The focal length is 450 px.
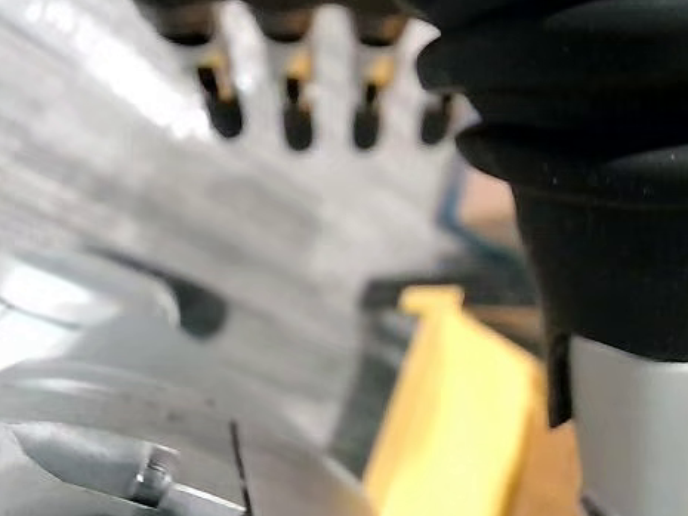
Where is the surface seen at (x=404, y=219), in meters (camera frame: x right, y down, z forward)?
(0.100, -0.065, 0.746)

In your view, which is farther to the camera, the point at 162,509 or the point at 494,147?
the point at 162,509

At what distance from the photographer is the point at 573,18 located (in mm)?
49

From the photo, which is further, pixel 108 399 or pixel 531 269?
pixel 108 399

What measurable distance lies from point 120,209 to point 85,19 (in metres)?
0.234

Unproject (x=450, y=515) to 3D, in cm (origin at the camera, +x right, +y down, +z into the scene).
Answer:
(10.6, 25.7, 47.5)

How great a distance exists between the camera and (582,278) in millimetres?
65

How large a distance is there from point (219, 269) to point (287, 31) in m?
0.498

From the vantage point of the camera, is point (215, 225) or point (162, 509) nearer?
point (162, 509)

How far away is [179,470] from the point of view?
99mm

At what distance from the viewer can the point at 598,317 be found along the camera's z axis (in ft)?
0.217

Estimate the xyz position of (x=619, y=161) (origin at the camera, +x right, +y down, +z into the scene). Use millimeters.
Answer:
(29, -10, 50)

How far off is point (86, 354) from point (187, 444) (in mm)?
81

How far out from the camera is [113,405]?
4.50 inches

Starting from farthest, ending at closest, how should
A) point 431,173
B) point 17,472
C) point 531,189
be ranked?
point 431,173
point 17,472
point 531,189

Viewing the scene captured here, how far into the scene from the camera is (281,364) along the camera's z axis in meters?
0.616

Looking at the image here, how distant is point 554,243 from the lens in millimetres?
66

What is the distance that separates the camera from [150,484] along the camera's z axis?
96 mm

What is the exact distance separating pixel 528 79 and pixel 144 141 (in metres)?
0.570

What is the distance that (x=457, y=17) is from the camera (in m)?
0.061

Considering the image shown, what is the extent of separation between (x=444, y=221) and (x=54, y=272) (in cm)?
56.5

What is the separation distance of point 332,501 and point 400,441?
0.360 meters

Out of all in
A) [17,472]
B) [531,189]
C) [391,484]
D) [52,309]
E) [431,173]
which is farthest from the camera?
[431,173]
